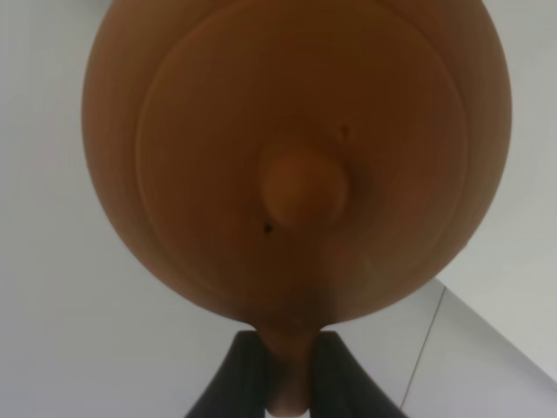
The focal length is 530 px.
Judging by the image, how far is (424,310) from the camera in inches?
13.11

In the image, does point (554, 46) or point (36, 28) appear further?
point (36, 28)

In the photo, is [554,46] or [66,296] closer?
[554,46]

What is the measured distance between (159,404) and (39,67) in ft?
0.669

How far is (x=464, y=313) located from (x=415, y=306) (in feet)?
0.105

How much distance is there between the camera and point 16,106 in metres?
0.271

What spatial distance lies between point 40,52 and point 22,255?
0.351 feet

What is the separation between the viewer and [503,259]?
0.286 m

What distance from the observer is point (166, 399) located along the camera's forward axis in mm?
326

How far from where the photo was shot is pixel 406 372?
13.23 inches

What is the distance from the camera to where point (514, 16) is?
0.190 m

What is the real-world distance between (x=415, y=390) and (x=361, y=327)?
0.186ft

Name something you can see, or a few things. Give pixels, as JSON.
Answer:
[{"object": "brown teapot", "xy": [296, 157]}]

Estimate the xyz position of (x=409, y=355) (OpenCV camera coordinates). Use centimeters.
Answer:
(8.3, 9.4, 33.5)

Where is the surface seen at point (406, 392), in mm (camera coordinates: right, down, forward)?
(82, 117, 338)

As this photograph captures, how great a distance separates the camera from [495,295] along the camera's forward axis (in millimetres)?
309

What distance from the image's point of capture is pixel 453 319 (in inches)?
13.23
